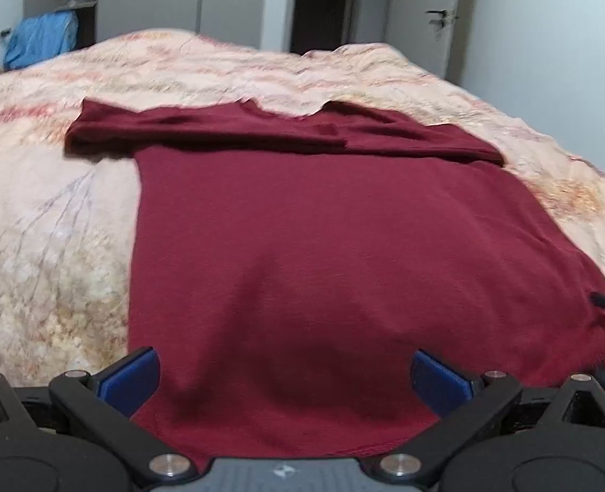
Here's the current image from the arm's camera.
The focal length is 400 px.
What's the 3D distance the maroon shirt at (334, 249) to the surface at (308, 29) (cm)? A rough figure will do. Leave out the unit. 431
